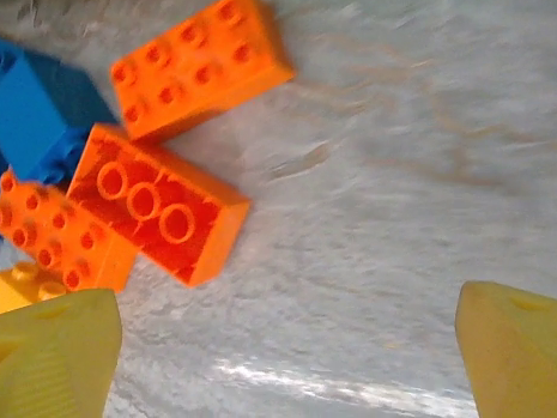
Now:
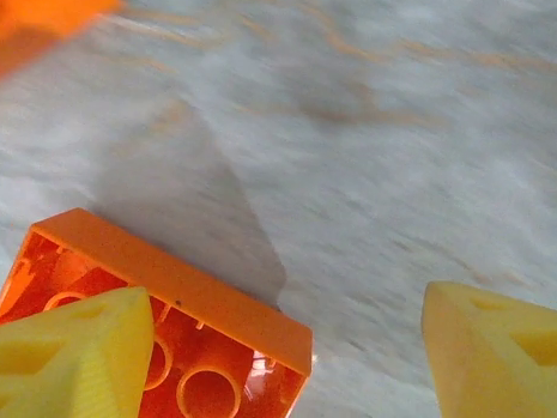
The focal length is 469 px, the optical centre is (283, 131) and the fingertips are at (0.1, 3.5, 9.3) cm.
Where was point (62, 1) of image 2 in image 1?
[260, 74]
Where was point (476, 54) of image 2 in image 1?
[555, 142]
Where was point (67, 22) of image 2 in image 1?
[260, 87]
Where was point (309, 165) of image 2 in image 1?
[411, 208]
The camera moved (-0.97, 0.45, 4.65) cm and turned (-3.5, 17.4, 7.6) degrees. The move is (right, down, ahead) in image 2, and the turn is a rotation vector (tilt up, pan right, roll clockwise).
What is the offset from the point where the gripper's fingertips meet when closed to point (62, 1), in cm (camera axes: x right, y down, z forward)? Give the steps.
Same point in image 1: (260, 74)
Lens distortion: small
Without the rotation = (260, 74) rotated by (3.5, -17.4, -7.6) degrees = (100, 54)
Disparity in y = 54 - 1 = 53 px
Pixels from centre = 54 - 131 = -77 px
Depth = (focal length * move down - pixels from centre * move ahead) / disparity = (469 * 0.45 - (-77) * 4.65) / 53 = (211.05 - (-358.05)) / 53 = 569.1 / 53 = 10.7 cm
Right of the camera = (x - centre x) * depth / focal length = (62 - 283) * 10.7 / 469 = -5.0 cm
Down from the camera = (y - centre y) * depth / focal length = (1 - 131) * 10.7 / 469 = -3.0 cm
From the fingertips = (right, down, depth) - fingertips = (-5.0, -3.0, 10.7) - (0.1, 3.5, 9.3) = (-5.1, -6.5, 1.4) cm
Would closing now pinch that exact spot? no
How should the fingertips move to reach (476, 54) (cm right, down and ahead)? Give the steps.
Same point in image 1: (555, 142)
Lens distortion: small
Without the rotation = (555, 142) rotated by (3.5, -17.4, -7.6) degrees = (387, 90)
Disparity in x = 387 - 476 = -89 px
Pixels from centre = 387 - 283 = 104 px
Depth = (focal length * move right - pixels from centre * move ahead) / disparity = (469 * (-0.97) - 104 * 4.65) / (-89) = (-454.93 - 483.6) / (-89) = -938.53 / (-89) = 10.5 cm
Right of the camera = (x - centre x) * depth / focal length = (476 - 283) * 10.5 / 469 = 4.3 cm
Down from the camera = (y - centre y) * depth / focal length = (54 - 131) * 10.5 / 469 = -1.7 cm
From the fingertips = (right, down, depth) - fingertips = (4.3, -1.7, 10.5) - (0.1, 3.5, 9.3) = (4.2, -5.2, 1.2) cm
Would closing now pinch that exact spot? no
